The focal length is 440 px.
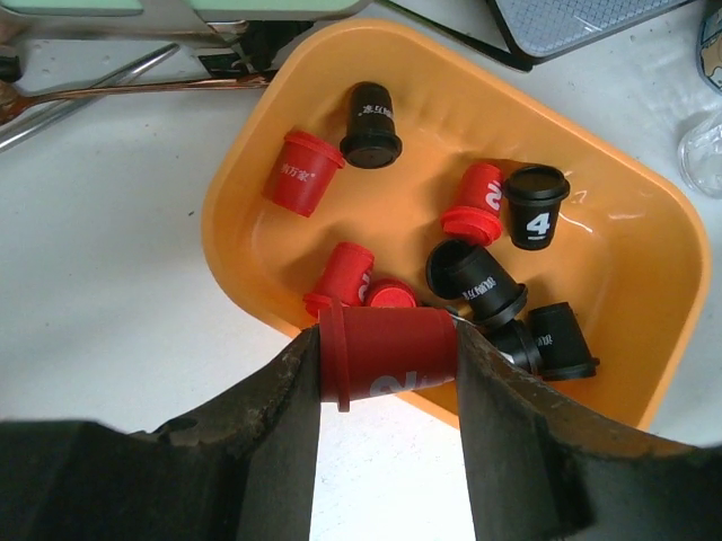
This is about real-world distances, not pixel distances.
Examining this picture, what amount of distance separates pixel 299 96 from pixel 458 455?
0.751 feet

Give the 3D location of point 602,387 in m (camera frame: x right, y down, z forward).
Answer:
(0.136, 0.065, 0.248)

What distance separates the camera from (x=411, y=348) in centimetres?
13.6

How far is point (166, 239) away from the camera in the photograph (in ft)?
0.862

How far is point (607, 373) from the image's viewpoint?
25.1 centimetres

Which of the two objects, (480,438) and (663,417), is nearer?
(480,438)

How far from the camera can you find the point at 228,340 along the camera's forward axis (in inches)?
10.32

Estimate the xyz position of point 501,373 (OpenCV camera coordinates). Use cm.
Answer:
(3.2, 2.3, 10.1)

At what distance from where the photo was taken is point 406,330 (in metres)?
0.139

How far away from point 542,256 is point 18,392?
1.059ft

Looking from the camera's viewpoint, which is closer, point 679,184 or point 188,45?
point 188,45

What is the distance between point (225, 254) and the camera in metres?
0.211

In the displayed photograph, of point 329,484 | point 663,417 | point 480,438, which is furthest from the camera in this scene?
point 663,417

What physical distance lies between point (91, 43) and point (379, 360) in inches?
10.68

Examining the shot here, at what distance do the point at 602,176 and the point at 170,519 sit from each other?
10.21 inches

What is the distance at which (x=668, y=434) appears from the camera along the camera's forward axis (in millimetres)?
284

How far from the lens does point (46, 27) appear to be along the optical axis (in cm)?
23.5

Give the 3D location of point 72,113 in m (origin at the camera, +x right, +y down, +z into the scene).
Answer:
(-0.173, -0.095, 0.262)

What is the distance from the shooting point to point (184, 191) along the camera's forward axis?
0.266 m

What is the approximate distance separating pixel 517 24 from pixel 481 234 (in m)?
0.119

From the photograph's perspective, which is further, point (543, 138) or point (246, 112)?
point (246, 112)

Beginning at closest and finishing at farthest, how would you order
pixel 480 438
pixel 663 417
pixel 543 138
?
pixel 480 438
pixel 543 138
pixel 663 417

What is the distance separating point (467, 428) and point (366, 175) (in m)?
0.190
